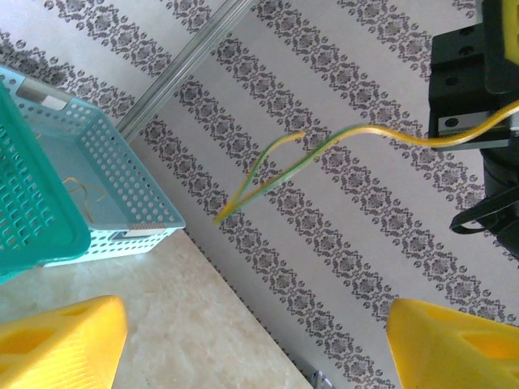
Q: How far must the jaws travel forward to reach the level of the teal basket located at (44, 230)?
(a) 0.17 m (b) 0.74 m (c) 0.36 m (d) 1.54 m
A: (a)
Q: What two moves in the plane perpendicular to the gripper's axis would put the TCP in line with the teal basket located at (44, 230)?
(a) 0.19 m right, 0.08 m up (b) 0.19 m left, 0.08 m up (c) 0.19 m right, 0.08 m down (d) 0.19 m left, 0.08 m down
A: (d)
